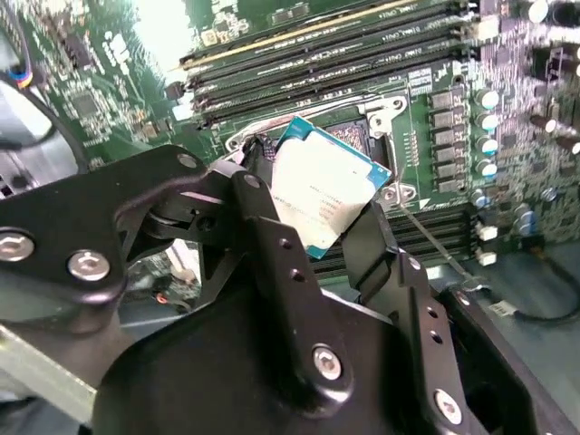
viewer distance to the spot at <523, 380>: 4 inches.
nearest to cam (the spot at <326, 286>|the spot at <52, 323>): The spot at <52, 323>.
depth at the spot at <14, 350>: 2 inches.
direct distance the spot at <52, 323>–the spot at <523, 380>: 4 inches.
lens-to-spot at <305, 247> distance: 7 inches.
